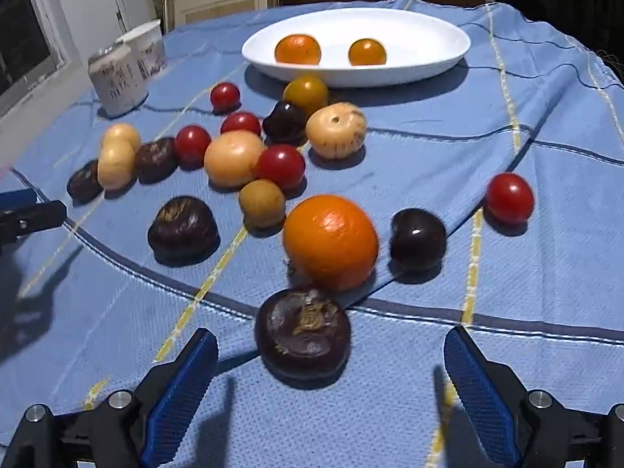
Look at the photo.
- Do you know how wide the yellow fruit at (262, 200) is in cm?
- 2.5 centimeters
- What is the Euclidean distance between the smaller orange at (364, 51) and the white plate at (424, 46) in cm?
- 12.3 centimeters
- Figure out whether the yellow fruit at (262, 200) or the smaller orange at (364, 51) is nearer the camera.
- The yellow fruit
